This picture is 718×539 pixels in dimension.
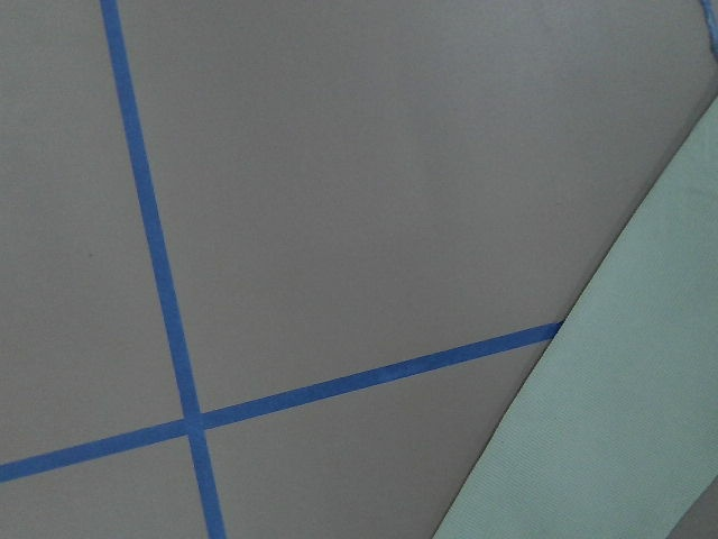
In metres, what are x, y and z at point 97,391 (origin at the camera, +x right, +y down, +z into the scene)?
(-0.156, 0.071, 0.310)

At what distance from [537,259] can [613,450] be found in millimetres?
132

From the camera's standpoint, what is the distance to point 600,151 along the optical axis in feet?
1.16

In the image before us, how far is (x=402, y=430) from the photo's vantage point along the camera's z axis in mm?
326

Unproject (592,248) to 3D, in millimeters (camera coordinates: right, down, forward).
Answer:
(156, -16, 348)

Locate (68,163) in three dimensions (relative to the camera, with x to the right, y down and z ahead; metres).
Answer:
(-0.178, -0.067, 0.318)

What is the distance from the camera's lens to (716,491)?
13.51 inches

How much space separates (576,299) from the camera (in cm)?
34.5

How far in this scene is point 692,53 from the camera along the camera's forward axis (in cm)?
36.6

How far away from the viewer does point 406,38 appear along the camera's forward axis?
1.136 ft

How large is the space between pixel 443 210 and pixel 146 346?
20.3cm

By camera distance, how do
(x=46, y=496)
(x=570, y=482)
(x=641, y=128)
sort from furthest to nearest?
(x=641, y=128), (x=570, y=482), (x=46, y=496)

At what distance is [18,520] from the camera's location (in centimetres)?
30.0

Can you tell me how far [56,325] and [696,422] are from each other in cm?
40.9

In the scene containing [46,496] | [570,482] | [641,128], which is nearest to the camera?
[46,496]

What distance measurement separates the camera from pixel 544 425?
0.33m

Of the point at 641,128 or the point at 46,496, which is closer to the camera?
the point at 46,496

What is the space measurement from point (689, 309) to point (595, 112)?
0.15m

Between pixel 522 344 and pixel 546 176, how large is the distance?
0.11 meters

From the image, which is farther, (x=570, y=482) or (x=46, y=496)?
(x=570, y=482)

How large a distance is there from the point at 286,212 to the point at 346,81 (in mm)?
95

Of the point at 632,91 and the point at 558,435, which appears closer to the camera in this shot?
the point at 558,435

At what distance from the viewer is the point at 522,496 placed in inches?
12.89
